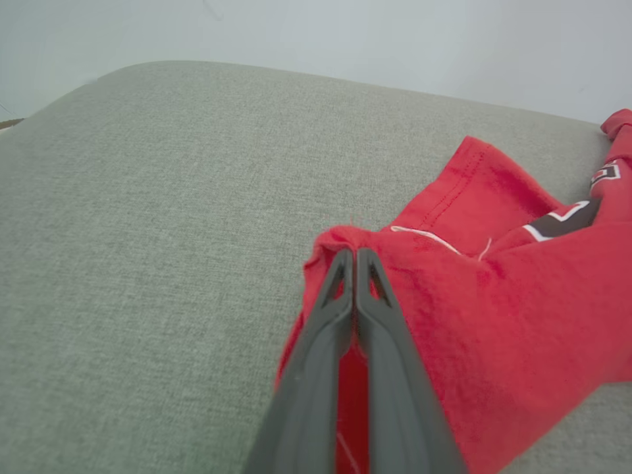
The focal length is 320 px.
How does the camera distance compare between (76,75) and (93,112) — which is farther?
(76,75)

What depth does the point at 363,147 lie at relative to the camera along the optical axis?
0.699ft

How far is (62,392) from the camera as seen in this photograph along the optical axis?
11.5 cm

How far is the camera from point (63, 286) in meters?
0.140

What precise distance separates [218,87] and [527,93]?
0.437m

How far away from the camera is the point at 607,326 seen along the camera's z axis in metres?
0.109

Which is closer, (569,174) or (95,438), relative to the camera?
(95,438)

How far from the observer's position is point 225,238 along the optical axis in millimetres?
156

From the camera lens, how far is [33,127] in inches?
9.46

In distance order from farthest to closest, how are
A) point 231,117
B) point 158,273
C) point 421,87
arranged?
point 421,87
point 231,117
point 158,273

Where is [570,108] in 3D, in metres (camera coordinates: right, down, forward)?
(0.387, -0.197, 0.444)

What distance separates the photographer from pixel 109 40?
0.490 m

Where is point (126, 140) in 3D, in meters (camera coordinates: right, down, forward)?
(-0.122, -0.062, 0.215)

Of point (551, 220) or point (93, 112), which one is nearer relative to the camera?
point (551, 220)

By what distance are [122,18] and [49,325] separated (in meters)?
0.515

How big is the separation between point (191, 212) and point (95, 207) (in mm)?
49

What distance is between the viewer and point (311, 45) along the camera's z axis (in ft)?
1.461

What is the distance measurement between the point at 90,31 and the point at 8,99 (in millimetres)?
249

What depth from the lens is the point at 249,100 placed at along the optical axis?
0.848 feet

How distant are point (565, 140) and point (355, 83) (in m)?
0.193

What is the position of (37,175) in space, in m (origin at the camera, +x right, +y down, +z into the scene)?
(-0.160, -0.035, 0.192)

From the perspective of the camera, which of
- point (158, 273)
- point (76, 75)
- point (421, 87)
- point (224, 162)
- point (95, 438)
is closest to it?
point (95, 438)

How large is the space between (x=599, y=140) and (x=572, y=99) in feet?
0.845
